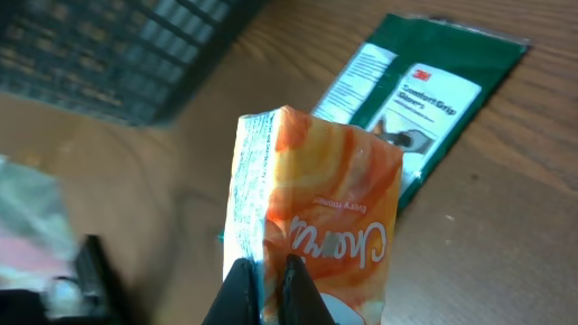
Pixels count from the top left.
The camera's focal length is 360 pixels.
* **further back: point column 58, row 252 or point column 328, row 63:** Point column 58, row 252.
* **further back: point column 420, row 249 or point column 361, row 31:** Point column 361, row 31.
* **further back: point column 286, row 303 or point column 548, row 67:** Point column 548, row 67.
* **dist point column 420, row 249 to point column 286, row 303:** 24 cm.
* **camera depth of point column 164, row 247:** 49 cm.
